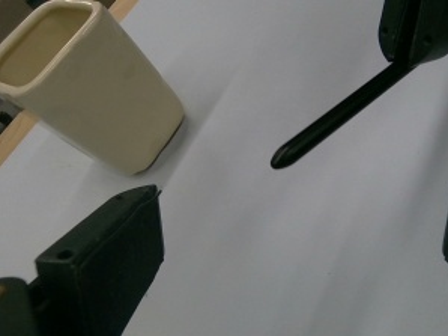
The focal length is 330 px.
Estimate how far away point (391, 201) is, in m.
0.20
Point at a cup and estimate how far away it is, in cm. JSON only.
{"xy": [68, 68], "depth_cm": 19.3}
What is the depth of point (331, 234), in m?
0.20
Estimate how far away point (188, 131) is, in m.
0.28
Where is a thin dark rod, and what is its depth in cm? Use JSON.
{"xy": [336, 116], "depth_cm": 11.5}
